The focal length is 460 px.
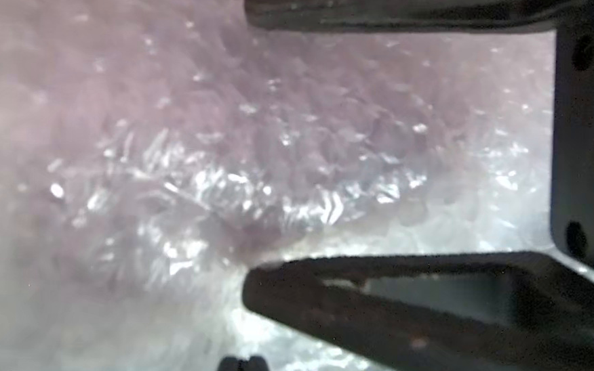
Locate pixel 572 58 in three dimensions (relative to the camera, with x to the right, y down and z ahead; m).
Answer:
(0.063, -0.029, 0.112)

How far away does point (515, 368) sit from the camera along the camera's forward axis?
0.239ft

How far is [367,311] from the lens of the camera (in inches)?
3.26

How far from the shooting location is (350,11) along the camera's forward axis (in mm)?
73

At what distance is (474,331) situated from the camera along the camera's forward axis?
7.9 cm

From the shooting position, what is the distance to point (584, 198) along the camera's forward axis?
11.2 cm

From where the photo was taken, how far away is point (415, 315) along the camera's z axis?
0.082 metres

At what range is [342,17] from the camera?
7.5 cm

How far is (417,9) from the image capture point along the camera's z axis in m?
0.071

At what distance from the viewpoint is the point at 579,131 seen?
11.2cm
